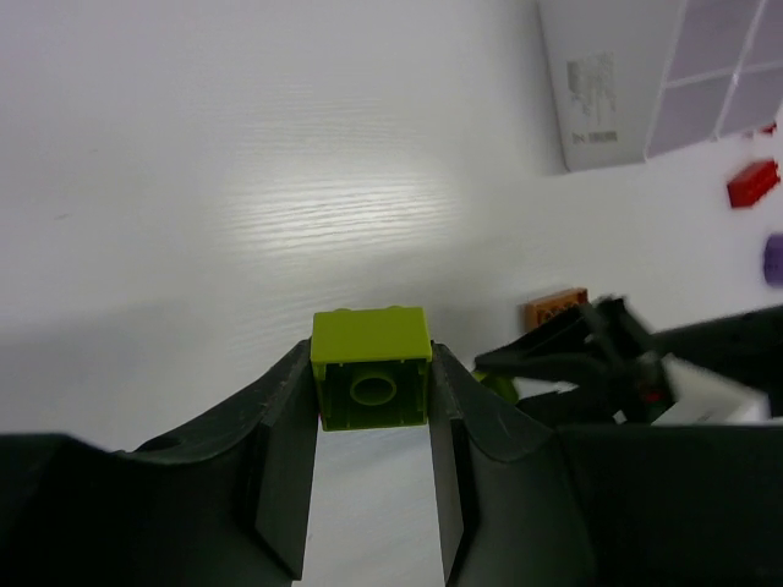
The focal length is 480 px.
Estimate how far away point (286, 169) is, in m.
0.29
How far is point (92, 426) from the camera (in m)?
0.25
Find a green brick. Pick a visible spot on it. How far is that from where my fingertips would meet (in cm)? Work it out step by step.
Where the fingertips would meet: pixel (374, 353), depth ≈ 14.9 cm
Green brick: pixel (371, 355), depth ≈ 12.4 cm
Forward = object depth - fingertip depth = 12.4 - 14.9 = -2.5 cm
Right of the fingertips ≈ 0.0 cm
Down from the fingertips ≈ -0.3 cm
Straight-line distance = √(forward² + right² + down²) = √((-2.5)² + 0.0² + (-0.3)²) = 2.5 cm
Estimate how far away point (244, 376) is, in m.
0.29
